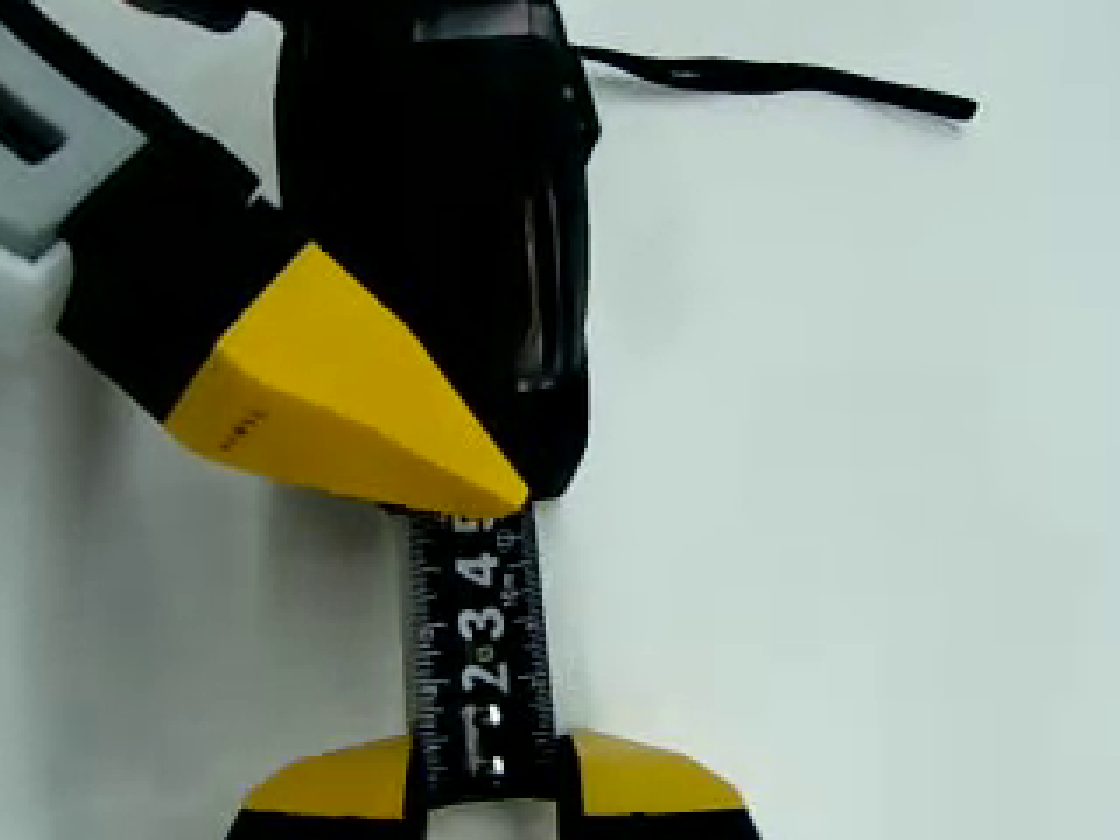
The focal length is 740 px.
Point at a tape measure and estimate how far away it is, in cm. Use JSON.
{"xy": [477, 663], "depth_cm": 11.3}
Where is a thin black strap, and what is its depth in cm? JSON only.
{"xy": [719, 75], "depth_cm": 19.6}
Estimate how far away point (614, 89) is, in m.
0.201
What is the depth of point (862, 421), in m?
0.148
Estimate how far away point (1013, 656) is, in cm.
12.0
